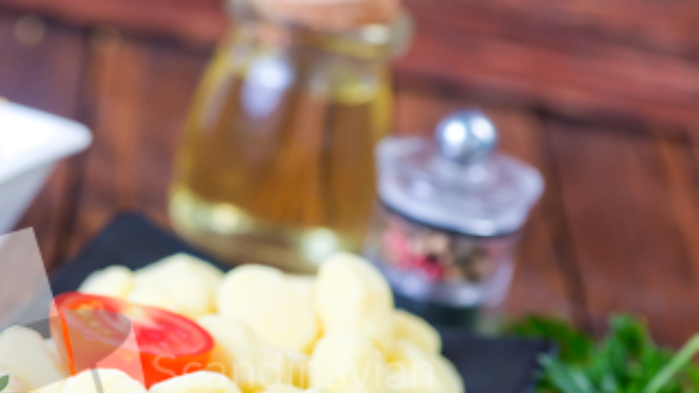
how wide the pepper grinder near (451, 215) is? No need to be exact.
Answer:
61 millimeters
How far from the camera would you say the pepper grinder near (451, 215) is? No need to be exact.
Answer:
693 millimeters
